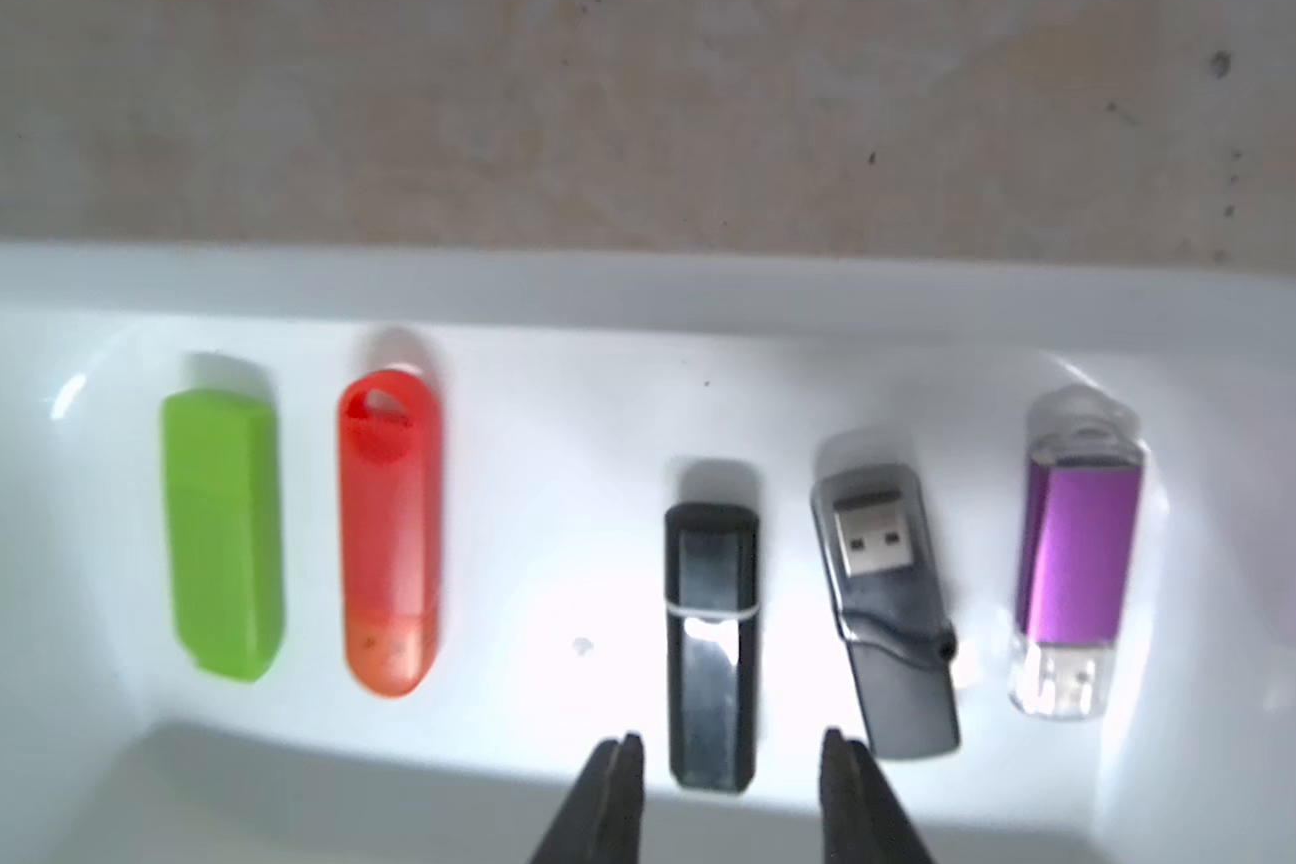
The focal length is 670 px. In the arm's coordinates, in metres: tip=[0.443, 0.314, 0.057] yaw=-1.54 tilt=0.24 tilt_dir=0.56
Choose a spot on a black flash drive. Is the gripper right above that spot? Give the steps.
Black flash drive: at (711, 640)
Spot straight below the gripper: (727, 634)
Gap right in the image ≈ -0.003 m
Gap up in the image ≈ -0.002 m
Image right, in the arm's axes = (cos(yaw), sin(yaw)) = (cos(-1.54), sin(-1.54)) = (0.031, -1.000)
Image up, in the arm's axes = (-sin(yaw), cos(yaw)) = (1.000, 0.031)
Move = gap right · image right + gap up · image up = -0.003 · (0.031, -1.000) + (-0.002) · (1.000, 0.031) = (-0.002, 0.003) m
Target = tip + move = (0.443, 0.314) + (-0.002, 0.003) = (0.441, 0.317) m
Length of the move = √((-0.002)² + 0.003²) = 0.004 m
Lined up (within 0.02 m)? 0.004 < 0.02, so yes
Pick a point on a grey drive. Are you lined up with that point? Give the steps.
Grey drive: at (892, 620)
Spot straight below the gripper: (727, 634)
Gap right in the image ≈ 0.030 m
Gap up in the image ≈ 0.006 m
Image right, in the arm's axes = (cos(yaw), sin(yaw)) = (cos(-1.54), sin(-1.54)) = (0.031, -1.000)
Image up, in the arm's axes = (-sin(yaw), cos(yaw)) = (1.000, 0.031)
Move = gap right · image right + gap up · image up = 0.030 · (0.031, -1.000) + 0.006 · (1.000, 0.031) = (0.007, -0.030) m
Target = tip + move = (0.443, 0.314) + (0.007, -0.030) = (0.450, 0.284) m
Length of the move = √(0.007² + (-0.030)²) = 0.031 m
Lined up (within 0.02 m)? 0.031 ≥ 0.02, so no
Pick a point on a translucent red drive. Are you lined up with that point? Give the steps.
Translucent red drive: at (391, 527)
Spot straight below the gripper: (727, 634)
Gap right in the image ≈ -0.066 m
Gap up in the image ≈ 0.017 m
Image right, in the arm's axes = (cos(yaw), sin(yaw)) = (cos(-1.54), sin(-1.54)) = (0.031, -1.000)
Image up, in the arm's axes = (-sin(yaw), cos(yaw)) = (1.000, 0.031)
Move = gap right · image right + gap up · image up = -0.066 · (0.031, -1.000) + 0.017 · (1.000, 0.031) = (0.015, 0.067) m
Target = tip + move = (0.443, 0.314) + (0.015, 0.067) = (0.458, 0.381) m
Length of the move = √(0.015² + 0.067²) = 0.069 m
Lined up (within 0.02 m)? 0.069 ≥ 0.02, so no
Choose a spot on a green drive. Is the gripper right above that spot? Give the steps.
Green drive: at (223, 527)
Spot straight below the gripper: (727, 634)
Gap right in the image ≈ -0.101 m
Gap up in the image ≈ 0.016 m
Image right, in the arm's axes = (cos(yaw), sin(yaw)) = (cos(-1.54), sin(-1.54)) = (0.031, -1.000)
Image up, in the arm's axes = (-sin(yaw), cos(yaw)) = (1.000, 0.031)
Move = gap right · image right + gap up · image up = -0.101 · (0.031, -1.000) + 0.016 · (1.000, 0.031) = (0.013, 0.101) m
Target = tip + move = (0.443, 0.314) + (0.013, 0.101) = (0.456, 0.415) m
Length of the move = √(0.013² + 0.101²) = 0.102 m
Lined up (within 0.02 m)? 0.102 ≥ 0.02, so no
